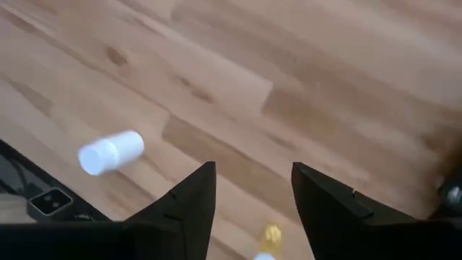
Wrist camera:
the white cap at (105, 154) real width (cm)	3.9
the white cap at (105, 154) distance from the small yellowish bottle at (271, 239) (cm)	22.2
